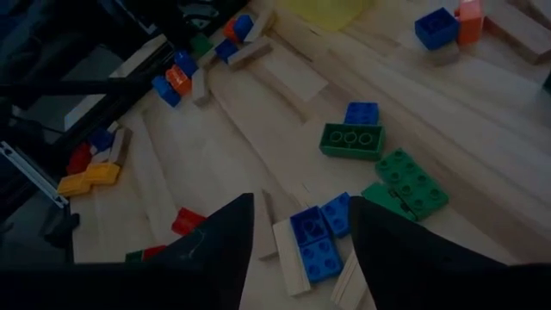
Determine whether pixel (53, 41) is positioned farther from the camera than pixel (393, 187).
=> Yes
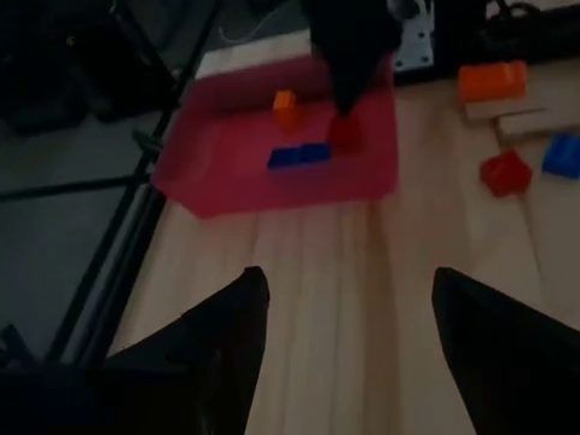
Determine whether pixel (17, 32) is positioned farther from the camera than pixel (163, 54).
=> No
